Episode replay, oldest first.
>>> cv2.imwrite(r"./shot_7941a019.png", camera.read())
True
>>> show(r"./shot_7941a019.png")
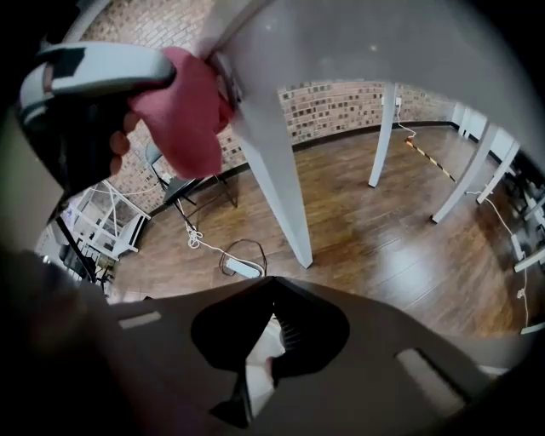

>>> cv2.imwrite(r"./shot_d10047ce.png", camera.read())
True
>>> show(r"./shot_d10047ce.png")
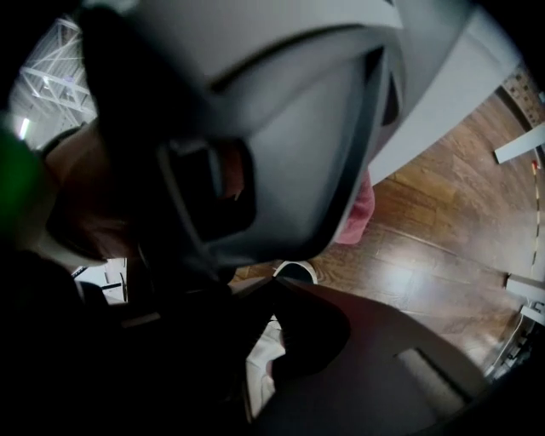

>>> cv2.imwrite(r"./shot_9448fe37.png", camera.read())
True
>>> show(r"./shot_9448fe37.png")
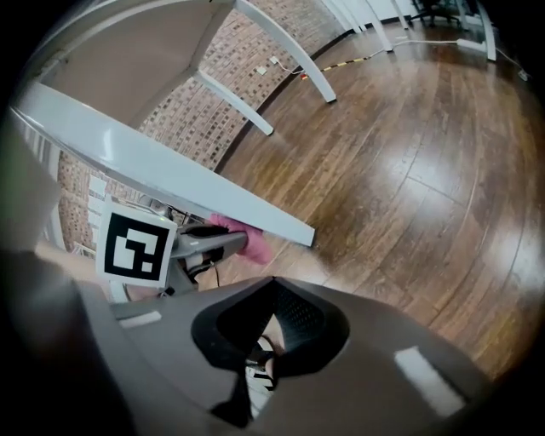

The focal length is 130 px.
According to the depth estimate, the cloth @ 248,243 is 20.7 centimetres from the camera.
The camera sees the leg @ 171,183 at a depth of 12.9 centimetres.
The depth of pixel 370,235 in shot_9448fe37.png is 25.3 centimetres.
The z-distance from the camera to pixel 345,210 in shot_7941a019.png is 75.5 centimetres.
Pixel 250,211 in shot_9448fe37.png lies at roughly 20.9 centimetres from the camera.
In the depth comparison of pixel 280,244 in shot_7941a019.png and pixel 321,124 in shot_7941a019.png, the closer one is pixel 280,244 in shot_7941a019.png.
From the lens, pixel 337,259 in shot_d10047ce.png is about 23.7 centimetres away.
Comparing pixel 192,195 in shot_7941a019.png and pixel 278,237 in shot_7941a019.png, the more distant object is pixel 192,195 in shot_7941a019.png.
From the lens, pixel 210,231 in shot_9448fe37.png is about 20.1 centimetres away.
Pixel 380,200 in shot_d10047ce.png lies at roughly 21.5 centimetres from the camera.
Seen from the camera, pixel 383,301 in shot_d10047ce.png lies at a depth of 19.7 centimetres.
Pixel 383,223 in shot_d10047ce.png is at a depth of 21.1 centimetres.
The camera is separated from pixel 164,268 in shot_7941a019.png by 97.4 centimetres.
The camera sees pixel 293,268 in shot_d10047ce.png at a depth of 25.3 centimetres.
